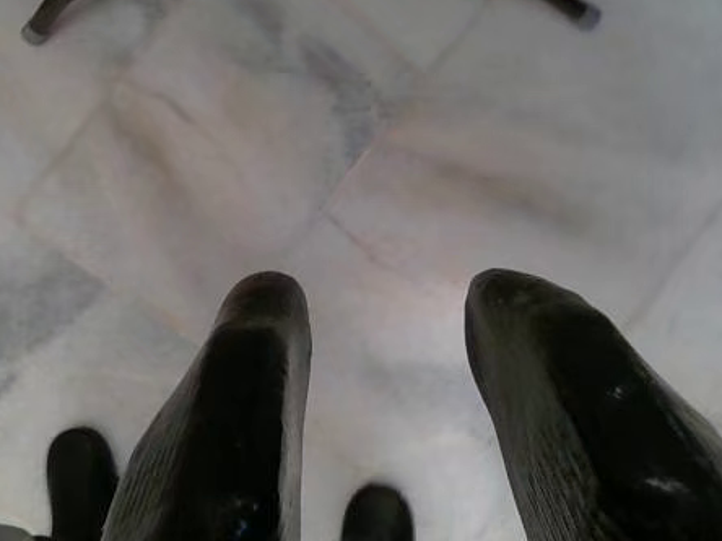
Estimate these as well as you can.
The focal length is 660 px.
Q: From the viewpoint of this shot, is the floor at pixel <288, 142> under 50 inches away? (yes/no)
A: Yes.
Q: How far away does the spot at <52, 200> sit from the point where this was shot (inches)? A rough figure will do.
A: Roughly 28 inches from the viewpoint.
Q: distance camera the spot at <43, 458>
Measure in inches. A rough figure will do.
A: 26 inches.
